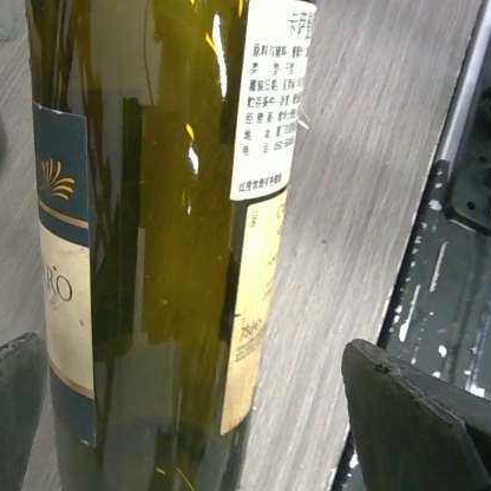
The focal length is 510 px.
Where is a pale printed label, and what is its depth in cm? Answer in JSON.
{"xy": [266, 213], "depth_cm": 13.3}
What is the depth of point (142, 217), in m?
0.121
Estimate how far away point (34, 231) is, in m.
0.294
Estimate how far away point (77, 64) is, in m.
0.109
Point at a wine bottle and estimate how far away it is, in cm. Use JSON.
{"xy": [169, 77], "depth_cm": 10.7}
